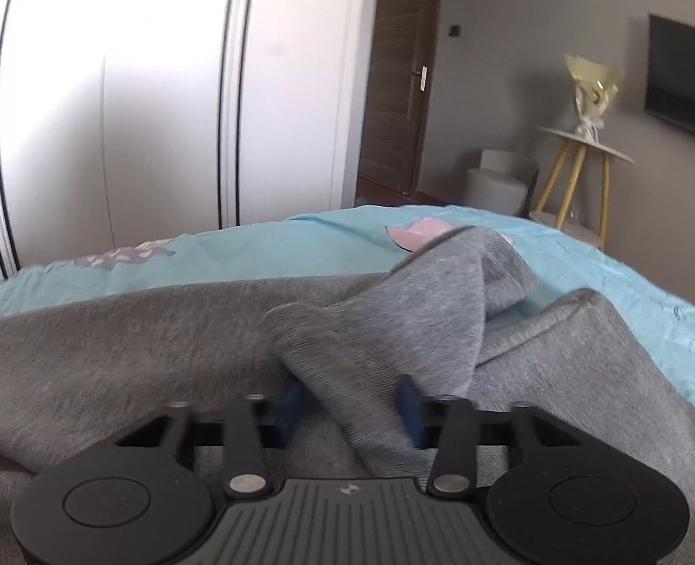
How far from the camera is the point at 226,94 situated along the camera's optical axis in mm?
904

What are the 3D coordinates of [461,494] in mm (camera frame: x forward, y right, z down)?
(50, 21, 38)

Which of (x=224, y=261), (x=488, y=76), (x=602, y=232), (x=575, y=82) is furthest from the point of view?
(x=488, y=76)

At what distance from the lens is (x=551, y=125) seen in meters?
1.48

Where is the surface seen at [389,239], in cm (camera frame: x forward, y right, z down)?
(33.8, 4.2, -4.3)

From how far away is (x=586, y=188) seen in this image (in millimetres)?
1377

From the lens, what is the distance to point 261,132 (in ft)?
3.36

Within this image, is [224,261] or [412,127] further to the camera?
[412,127]

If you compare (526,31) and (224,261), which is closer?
(224,261)

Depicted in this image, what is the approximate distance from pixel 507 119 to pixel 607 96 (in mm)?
755

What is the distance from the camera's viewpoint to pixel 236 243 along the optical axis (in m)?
0.30

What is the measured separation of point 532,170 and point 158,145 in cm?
169.7

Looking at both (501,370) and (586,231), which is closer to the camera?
(501,370)

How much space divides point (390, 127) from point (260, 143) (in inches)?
69.85

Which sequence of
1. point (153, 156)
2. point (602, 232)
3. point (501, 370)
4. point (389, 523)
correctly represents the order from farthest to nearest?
point (602, 232) → point (153, 156) → point (501, 370) → point (389, 523)

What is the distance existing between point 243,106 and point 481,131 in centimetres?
153.4

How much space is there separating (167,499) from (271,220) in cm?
118.7

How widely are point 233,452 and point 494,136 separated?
2.18 meters

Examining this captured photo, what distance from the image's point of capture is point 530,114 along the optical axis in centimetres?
156.4

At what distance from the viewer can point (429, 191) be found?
2367 millimetres

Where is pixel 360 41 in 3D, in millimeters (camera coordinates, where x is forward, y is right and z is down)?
(1030, 43, -887)

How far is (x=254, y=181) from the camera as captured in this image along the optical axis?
3.561ft

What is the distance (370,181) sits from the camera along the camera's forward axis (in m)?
2.84
